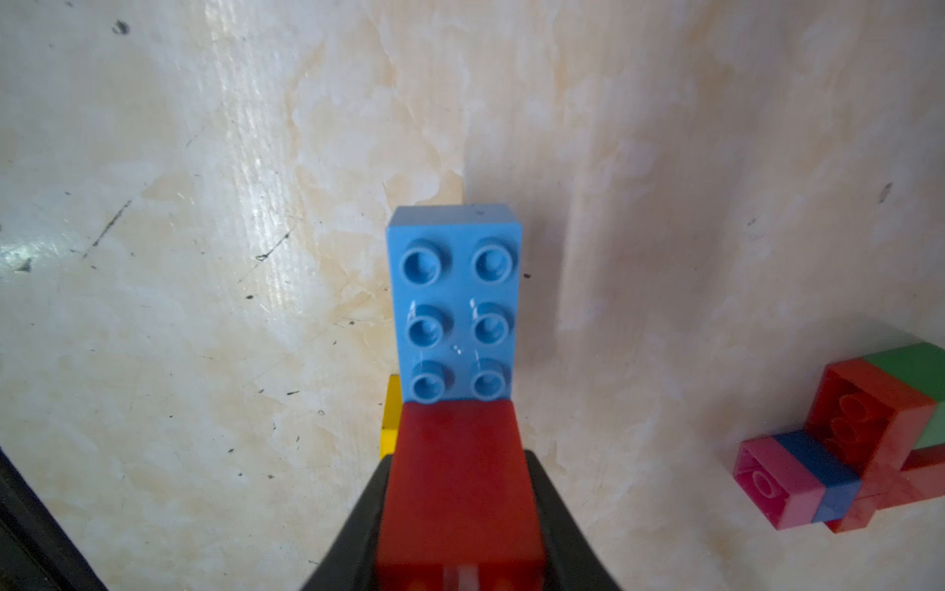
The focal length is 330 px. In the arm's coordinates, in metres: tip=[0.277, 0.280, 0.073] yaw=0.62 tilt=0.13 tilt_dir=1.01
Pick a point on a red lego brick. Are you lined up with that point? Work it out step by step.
Red lego brick: at (458, 491)
Where the gripper would land: (445, 338)
Gap right in the image ≈ -0.004 m
Gap up in the image ≈ 0.017 m (as if seen from straight overhead; perspective puts the point's pixel below the landing spot)
Image right, in the arm's axes = (cos(yaw), sin(yaw)) = (cos(0.62), sin(0.62)) = (0.814, 0.581)
Image up, in the arm's axes = (-sin(yaw), cos(yaw)) = (-0.581, 0.814)
Move = gap right × image right + gap up × image up = -0.004 × (0.814, 0.581) + 0.017 × (-0.581, 0.814) = (-0.013, 0.012) m
Goal = tip + move = (0.277, 0.280) + (-0.013, 0.012) = (0.264, 0.292) m
Distance to move = √((-0.013)² + 0.012²) = 0.018 m
Lined up (within 0.02 m)? 0.018 < 0.02, so yes
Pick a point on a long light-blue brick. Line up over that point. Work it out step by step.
Long light-blue brick: at (456, 302)
Where the gripper would land: (445, 338)
Gap right in the image ≈ -0.002 m
Gap up in the image ≈ 0.048 m
Image right, in the arm's axes = (cos(yaw), sin(yaw)) = (cos(0.62), sin(0.62)) = (0.814, 0.581)
Image up, in the arm's axes = (-sin(yaw), cos(yaw)) = (-0.581, 0.814)
Move = gap right × image right + gap up × image up = -0.002 × (0.814, 0.581) + 0.048 × (-0.581, 0.814) = (-0.030, 0.038) m
Goal = tip + move = (0.277, 0.280) + (-0.030, 0.038) = (0.247, 0.318) m
Distance to move = √((-0.030)² + 0.038²) = 0.048 m
Lined up before moving (within 0.02 m)? 0.048 ≥ 0.02, so no
